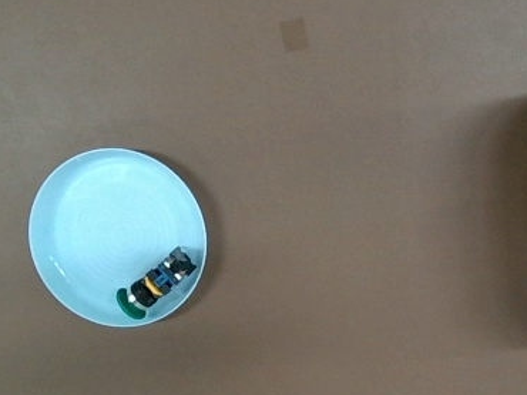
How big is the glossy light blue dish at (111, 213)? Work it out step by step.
True span ~ 18.2 cm
Edges: (117, 149), (117, 325)
Span in pixels = 325 - 149 = 176 px
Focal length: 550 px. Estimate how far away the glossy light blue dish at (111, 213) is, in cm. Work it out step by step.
Distance from the camera = focal length * true span / span in pixels = 550 * 18.2 / 176 = 56.9 cm
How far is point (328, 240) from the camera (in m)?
0.566
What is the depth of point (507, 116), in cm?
53.8
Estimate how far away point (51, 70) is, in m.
0.553
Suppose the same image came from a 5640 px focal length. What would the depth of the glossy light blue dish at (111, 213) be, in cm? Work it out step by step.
Distance from the camera = focal length * true span / span in pixels = 5640 * 18.2 / 176 = 583.2 cm
